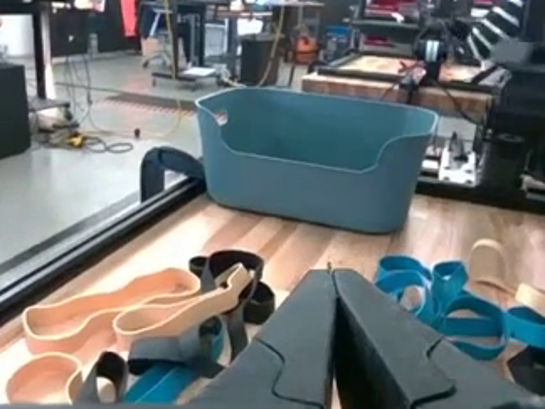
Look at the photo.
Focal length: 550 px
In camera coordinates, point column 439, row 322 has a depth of 414 mm.
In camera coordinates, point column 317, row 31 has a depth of 5006 mm.
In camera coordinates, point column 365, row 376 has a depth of 78 mm.
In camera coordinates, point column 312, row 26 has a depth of 5014 mm.
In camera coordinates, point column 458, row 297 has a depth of 448 mm.
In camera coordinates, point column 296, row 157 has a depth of 778 mm.
